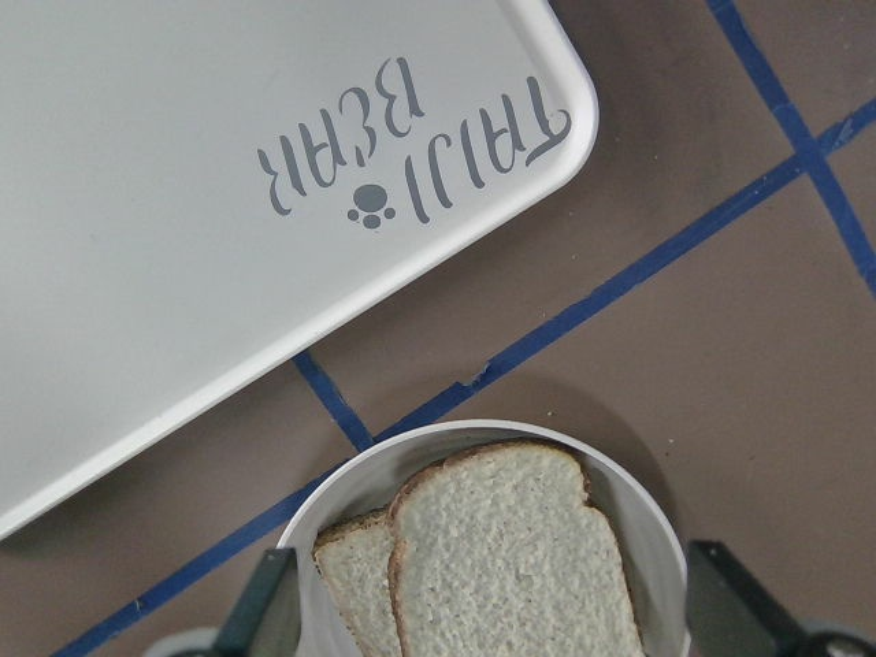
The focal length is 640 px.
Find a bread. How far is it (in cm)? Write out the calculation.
Position in the image: (507, 568)
Edges: (393, 548), (617, 548)
Size in the image = 617 - 393 = 224 px
True size ~ 9.8 cm
Distance = focal length * true size / size in the image = 640 * 9.8 / 224 = 28.0 cm
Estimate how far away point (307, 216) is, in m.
0.29
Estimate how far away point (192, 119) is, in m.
0.28
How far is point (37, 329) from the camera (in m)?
0.29
